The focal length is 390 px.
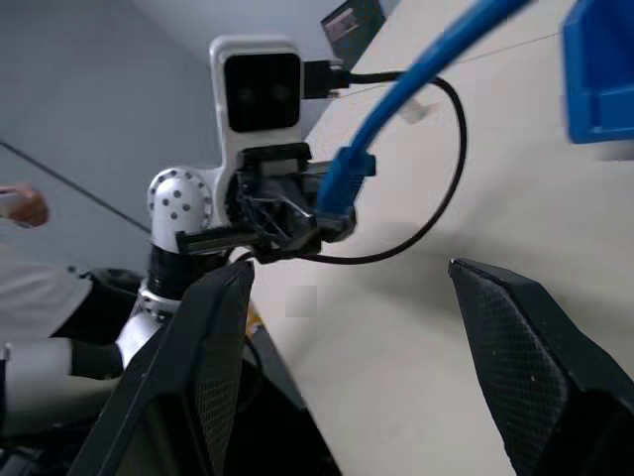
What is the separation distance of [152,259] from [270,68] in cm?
18.5

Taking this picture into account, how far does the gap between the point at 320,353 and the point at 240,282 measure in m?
0.284

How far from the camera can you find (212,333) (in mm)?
69

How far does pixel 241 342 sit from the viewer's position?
0.288 feet

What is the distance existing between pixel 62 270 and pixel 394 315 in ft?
3.268

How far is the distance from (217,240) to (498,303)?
0.530 ft

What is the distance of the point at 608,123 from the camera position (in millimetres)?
222

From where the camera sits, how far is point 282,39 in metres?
0.205

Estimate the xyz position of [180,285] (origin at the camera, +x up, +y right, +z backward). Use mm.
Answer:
(-38, -105, -312)

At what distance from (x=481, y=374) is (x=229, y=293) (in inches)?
2.27

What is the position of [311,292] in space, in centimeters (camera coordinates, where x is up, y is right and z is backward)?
(-5.8, 0.0, -42.1)

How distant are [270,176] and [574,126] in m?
0.188

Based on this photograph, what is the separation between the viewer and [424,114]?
44.7 centimetres

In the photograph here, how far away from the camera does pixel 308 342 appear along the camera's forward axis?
37.7 cm

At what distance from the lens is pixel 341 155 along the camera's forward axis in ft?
0.448

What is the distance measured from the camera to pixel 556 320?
0.068 metres

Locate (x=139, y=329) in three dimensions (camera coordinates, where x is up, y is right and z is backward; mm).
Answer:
(-77, -145, -326)

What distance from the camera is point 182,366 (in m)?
0.062

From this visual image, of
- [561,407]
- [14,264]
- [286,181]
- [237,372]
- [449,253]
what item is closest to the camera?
[561,407]

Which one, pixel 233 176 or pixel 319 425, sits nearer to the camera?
pixel 233 176

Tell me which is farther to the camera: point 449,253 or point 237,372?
point 449,253

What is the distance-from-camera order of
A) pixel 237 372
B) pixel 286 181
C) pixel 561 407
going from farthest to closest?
pixel 286 181 > pixel 237 372 > pixel 561 407

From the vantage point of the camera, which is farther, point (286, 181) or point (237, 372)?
point (286, 181)
